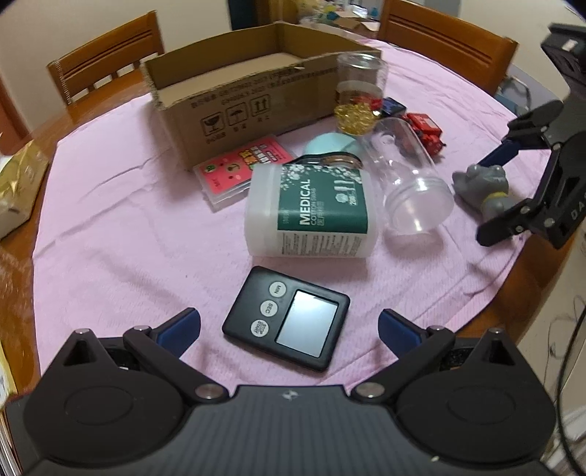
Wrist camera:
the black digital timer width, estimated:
6.7 cm
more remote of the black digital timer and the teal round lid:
the teal round lid
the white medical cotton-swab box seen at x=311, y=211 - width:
8.2 cm
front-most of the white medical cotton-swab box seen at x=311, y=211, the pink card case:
the white medical cotton-swab box
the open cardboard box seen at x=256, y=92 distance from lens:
21.2 cm
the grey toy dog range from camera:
18.7 cm
